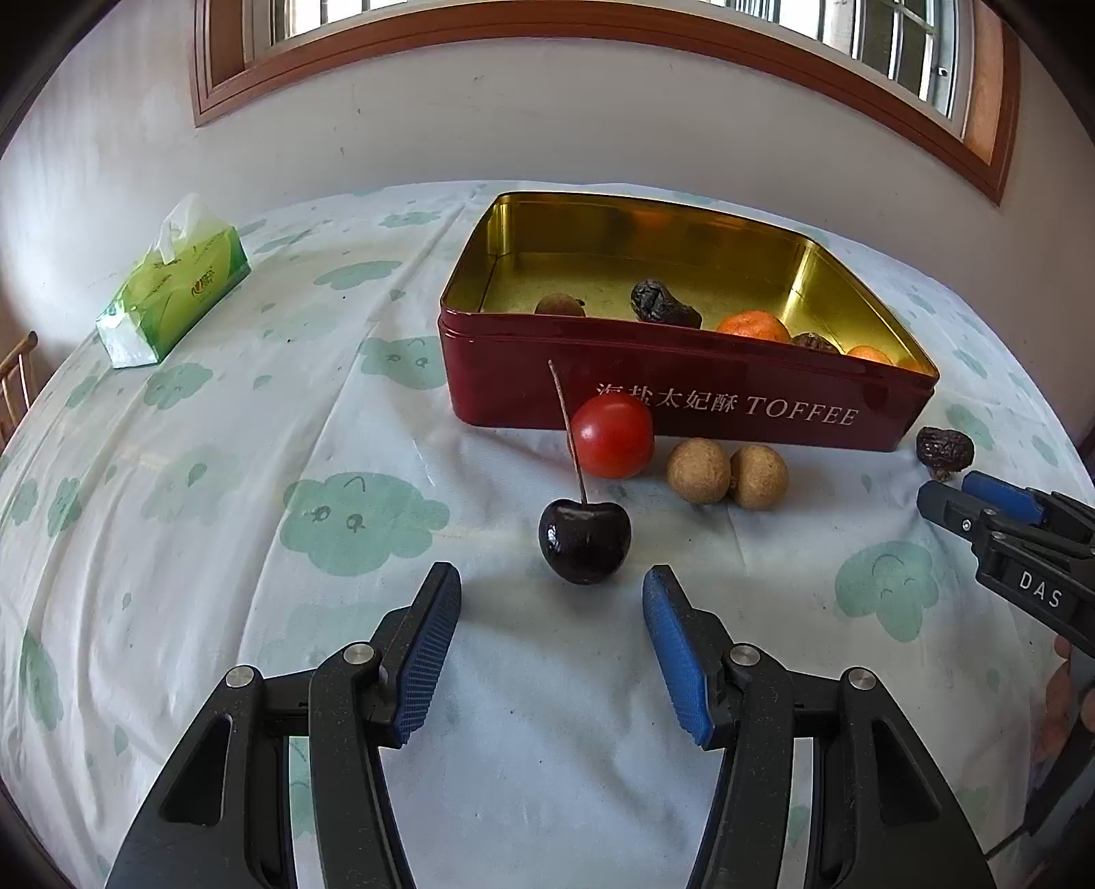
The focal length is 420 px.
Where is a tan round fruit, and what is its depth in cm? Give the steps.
Pixel: (697, 470)
Edges: (699, 438), (699, 504)
Size in the image = 504 - 438 = 66 px
Physical size ≈ 2.3 cm
Depth = focal length · physical size / size in the image = 420 · 2.3 / 66 = 14.6 cm
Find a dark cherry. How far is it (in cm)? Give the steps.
Pixel: (583, 538)
Edges: (538, 538), (629, 546)
Size in the image = √((629 - 538)² + (546 - 538)²) = 91 px
Physical size ≈ 2.7 cm
Depth = focal length · physical size / size in the image = 420 · 2.7 / 91 = 12.5 cm
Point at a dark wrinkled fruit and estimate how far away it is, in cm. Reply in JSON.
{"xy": [651, 301], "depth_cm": 18.9}
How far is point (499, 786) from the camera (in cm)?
8.8
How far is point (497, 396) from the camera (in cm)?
15.9
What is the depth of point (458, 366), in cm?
15.0
